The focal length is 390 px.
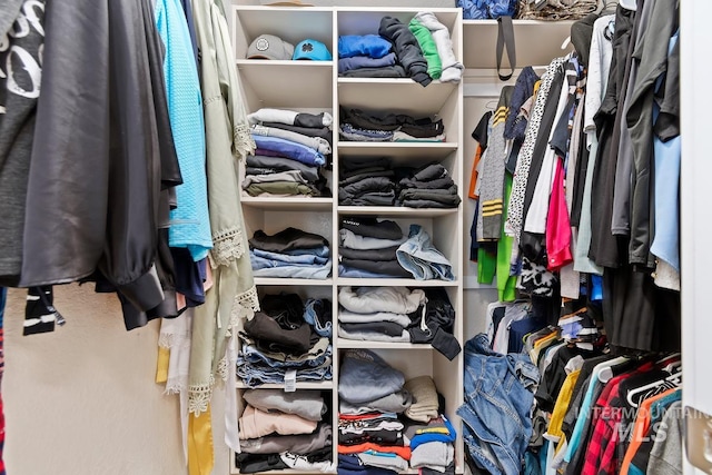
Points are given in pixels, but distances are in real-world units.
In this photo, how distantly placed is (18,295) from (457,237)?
1.32 meters

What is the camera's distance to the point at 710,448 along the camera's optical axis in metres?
0.47

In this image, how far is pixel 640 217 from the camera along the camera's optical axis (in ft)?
2.67

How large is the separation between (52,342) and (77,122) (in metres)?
0.39

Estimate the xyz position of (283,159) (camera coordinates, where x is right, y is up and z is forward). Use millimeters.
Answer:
(-292, 312, 1575)

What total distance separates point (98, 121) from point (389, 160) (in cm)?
138

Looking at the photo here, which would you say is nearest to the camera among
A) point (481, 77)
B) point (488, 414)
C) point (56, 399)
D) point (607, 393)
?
point (56, 399)

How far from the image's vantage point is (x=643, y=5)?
2.94ft

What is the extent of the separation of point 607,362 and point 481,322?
794 mm

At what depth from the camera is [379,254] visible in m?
1.59

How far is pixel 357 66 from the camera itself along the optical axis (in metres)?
1.53

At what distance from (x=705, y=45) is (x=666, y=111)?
318mm

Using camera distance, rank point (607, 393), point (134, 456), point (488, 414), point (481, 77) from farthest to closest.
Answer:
point (481, 77), point (488, 414), point (607, 393), point (134, 456)

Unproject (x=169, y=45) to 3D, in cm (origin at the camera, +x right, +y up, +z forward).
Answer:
(-33, 34, 69)

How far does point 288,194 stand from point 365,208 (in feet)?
1.02

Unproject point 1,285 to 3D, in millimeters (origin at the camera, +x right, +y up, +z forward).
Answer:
(-345, -47, 384)

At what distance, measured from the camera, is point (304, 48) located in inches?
60.7

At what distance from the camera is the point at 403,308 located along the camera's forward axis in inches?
61.9

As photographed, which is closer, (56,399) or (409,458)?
(56,399)

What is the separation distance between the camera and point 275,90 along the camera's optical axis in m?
1.73

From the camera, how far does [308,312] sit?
163cm

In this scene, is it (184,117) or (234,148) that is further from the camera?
(234,148)

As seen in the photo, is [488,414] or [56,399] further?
[488,414]
